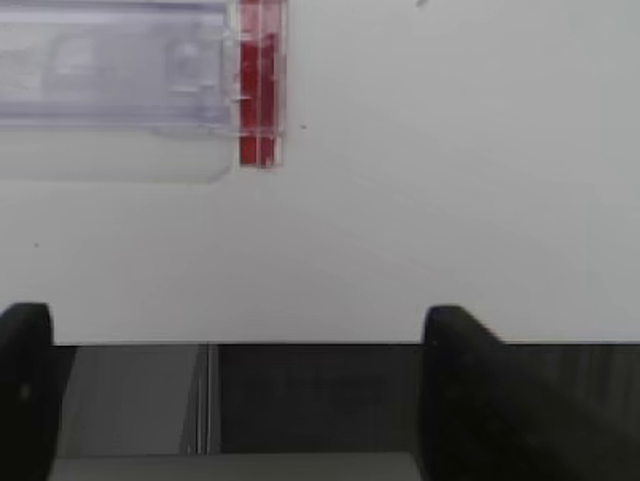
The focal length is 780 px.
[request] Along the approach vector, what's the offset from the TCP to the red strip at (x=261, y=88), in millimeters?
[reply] 107
